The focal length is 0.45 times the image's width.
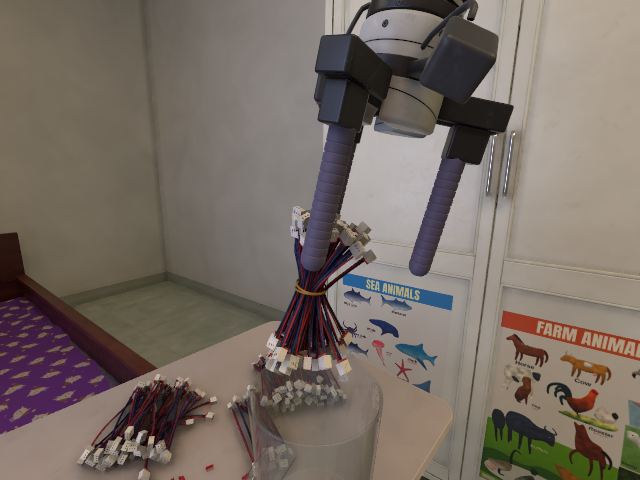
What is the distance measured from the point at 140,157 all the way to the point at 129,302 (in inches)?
46.40

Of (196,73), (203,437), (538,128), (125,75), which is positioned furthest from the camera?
(125,75)

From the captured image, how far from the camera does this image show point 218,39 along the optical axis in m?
1.942

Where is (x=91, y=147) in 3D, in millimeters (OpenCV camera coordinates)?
(-1680, -680, 2202)

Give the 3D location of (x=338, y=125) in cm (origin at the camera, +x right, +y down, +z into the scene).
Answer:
(1.0, -6.5, 17.0)

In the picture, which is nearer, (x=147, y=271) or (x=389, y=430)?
(x=389, y=430)

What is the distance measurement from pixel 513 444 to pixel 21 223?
2.791m

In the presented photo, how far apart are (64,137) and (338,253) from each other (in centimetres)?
265.9

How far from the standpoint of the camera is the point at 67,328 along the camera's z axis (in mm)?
1456

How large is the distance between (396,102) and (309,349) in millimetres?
186

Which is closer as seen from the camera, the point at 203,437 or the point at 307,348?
the point at 307,348

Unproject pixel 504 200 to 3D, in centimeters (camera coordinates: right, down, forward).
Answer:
(44.4, -9.5, 72.0)

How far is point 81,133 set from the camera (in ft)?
7.033

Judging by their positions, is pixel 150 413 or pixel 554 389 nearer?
pixel 150 413

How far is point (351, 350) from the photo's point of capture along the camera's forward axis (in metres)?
1.058

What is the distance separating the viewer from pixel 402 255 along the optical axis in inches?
34.99

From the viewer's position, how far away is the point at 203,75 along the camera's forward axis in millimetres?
2080

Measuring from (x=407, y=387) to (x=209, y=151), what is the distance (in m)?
2.120

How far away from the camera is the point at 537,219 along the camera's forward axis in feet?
2.276

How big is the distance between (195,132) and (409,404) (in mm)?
2321

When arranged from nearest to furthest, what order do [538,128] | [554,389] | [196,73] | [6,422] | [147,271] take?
[538,128] < [554,389] < [6,422] < [196,73] < [147,271]

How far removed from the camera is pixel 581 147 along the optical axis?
2.072ft

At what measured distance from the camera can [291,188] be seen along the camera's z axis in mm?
1783
